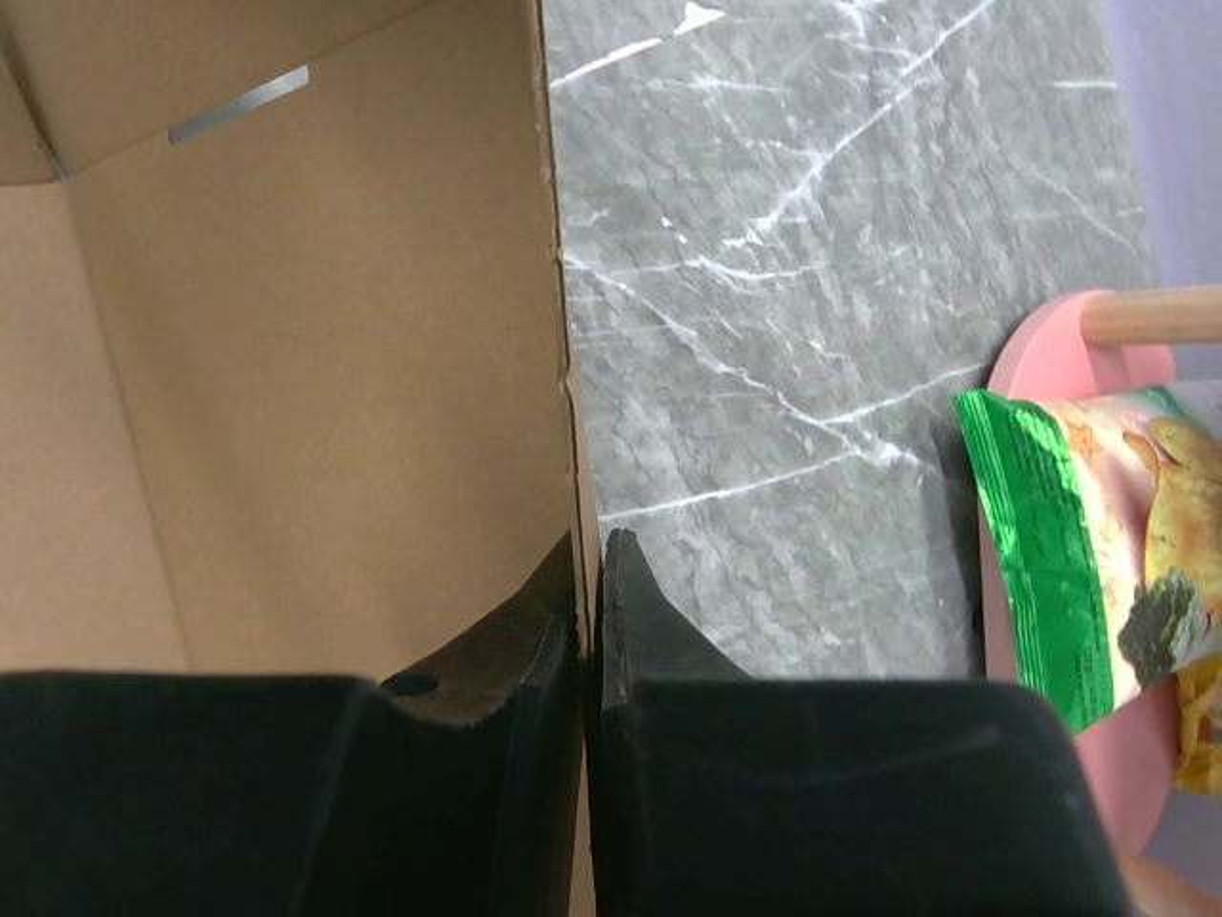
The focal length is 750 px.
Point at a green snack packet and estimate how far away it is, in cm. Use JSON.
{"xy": [1100, 488], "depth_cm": 35.3}
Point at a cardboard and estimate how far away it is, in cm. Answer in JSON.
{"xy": [291, 411], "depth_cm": 20.1}
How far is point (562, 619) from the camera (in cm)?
9.6
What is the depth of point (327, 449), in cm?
19.7
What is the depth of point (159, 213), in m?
0.210
